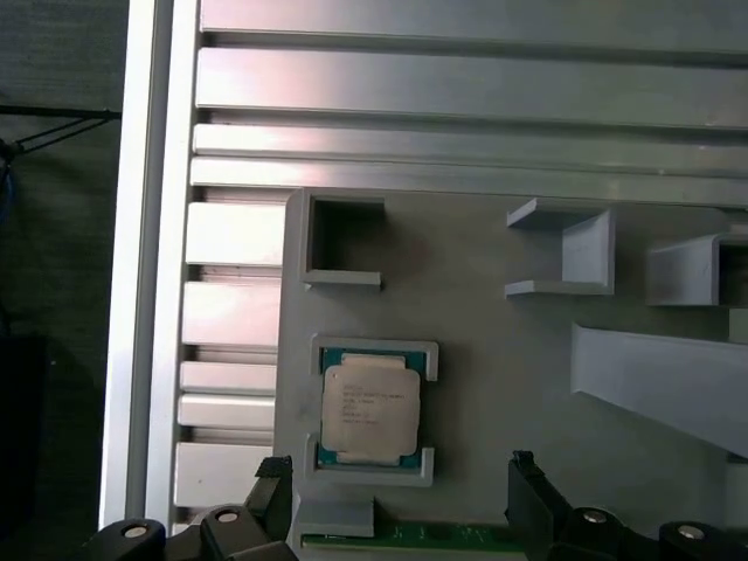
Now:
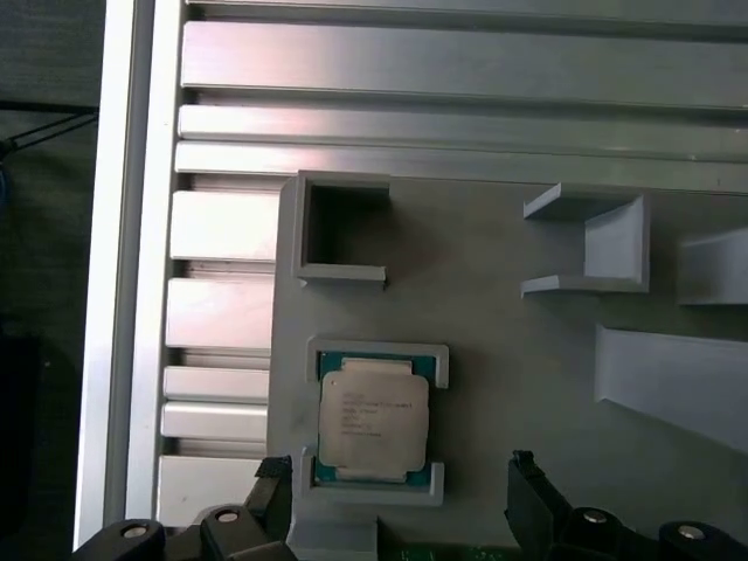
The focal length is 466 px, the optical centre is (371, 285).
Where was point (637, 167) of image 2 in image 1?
[611, 181]
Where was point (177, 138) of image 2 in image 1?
[191, 154]
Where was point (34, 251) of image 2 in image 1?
[40, 252]
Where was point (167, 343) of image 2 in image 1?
[183, 340]
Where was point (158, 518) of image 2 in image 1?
[175, 499]
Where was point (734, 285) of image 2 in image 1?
[693, 289]
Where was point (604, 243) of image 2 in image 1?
[578, 251]
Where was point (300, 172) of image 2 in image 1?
[305, 188]
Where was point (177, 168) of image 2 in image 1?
[192, 182]
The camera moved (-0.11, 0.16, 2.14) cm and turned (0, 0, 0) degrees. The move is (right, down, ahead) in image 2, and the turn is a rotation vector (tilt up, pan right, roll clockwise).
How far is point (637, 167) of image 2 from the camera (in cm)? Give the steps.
Same point in image 1: (611, 181)
Lens distortion: small
With the camera's turn undone = (611, 181) rotated by (0, 0, 0) degrees = (611, 181)
Disparity in x = 611 - 637 = -26 px
Pixels from centre = 611 - 371 = 240 px
Depth = (focal length * move right - pixels from centre * move ahead) / disparity = (466 * (-0.11) - 240 * 2.14) / (-26) = (-51.26 - 513.6) / (-26) = -564.86 / (-26) = 21.7 cm
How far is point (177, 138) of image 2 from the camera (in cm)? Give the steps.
Same point in image 1: (191, 154)
Lens distortion: small
With the camera's turn undone = (191, 154) rotated by (0, 0, 0) degrees = (191, 154)
Disparity in y = 154 - 138 = 16 px
Pixels from centre = 154 - 285 = -131 px
Depth = (focal length * move down - pixels from centre * move ahead) / disparity = (466 * 0.16 - (-131) * 2.14) / 16 = (74.56 - (-280.34)) / 16 = 354.9 / 16 = 22.2 cm
